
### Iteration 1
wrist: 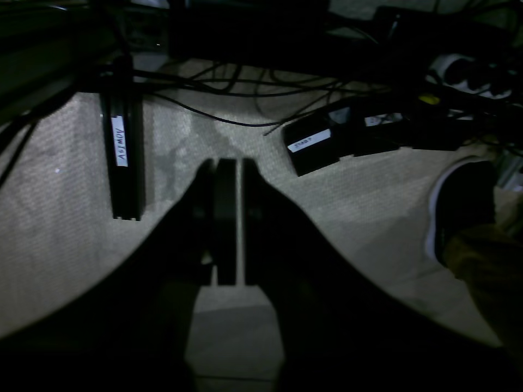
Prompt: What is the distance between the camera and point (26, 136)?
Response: around 50.3 centimeters


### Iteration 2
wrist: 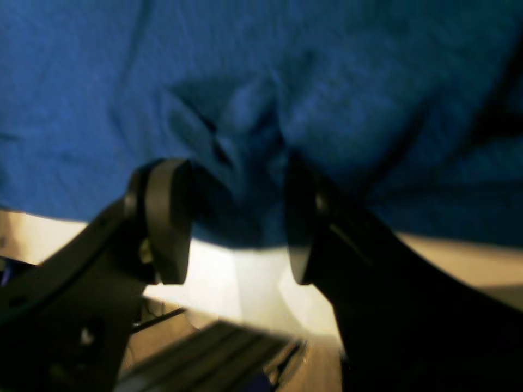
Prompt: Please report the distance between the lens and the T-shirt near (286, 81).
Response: around 13.9 centimeters

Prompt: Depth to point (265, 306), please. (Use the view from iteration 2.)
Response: around 15.8 centimeters


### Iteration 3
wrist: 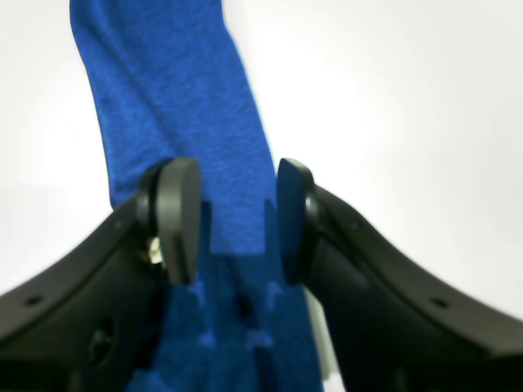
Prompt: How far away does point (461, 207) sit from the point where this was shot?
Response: around 19.4 centimeters

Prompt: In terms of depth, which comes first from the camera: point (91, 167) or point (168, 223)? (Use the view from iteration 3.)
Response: point (168, 223)

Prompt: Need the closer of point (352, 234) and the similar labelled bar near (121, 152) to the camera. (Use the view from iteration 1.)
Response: the similar labelled bar near (121, 152)

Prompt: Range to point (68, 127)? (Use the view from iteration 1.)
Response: around 50.7 centimeters

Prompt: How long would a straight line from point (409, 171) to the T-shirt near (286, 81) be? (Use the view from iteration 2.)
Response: around 6.7 centimeters

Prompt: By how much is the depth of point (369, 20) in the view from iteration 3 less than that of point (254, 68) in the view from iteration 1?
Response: 30.0 centimeters

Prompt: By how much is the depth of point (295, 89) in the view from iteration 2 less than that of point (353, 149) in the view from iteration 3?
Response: 5.9 centimeters

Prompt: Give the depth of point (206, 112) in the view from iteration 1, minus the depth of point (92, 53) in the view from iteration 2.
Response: 31.3 centimeters

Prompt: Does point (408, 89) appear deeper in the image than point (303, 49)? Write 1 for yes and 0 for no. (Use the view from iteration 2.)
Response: 0

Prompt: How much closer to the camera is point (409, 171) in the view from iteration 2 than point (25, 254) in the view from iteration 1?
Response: 51.9 centimeters

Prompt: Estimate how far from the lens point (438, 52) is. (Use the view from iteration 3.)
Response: around 20.6 centimeters

